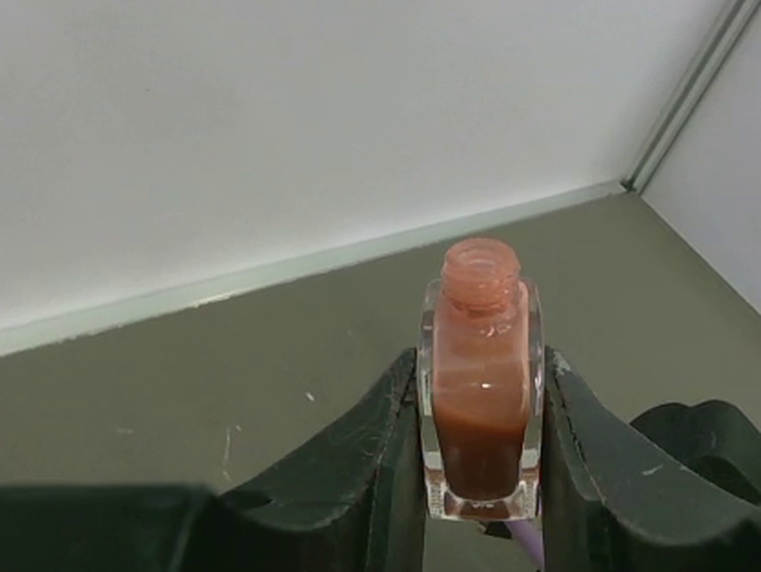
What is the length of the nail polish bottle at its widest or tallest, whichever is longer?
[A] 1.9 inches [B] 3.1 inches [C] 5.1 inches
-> [A] 1.9 inches
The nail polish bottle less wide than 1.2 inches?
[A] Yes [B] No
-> [A] Yes
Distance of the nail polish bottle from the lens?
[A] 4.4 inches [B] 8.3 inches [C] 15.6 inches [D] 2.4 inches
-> [A] 4.4 inches
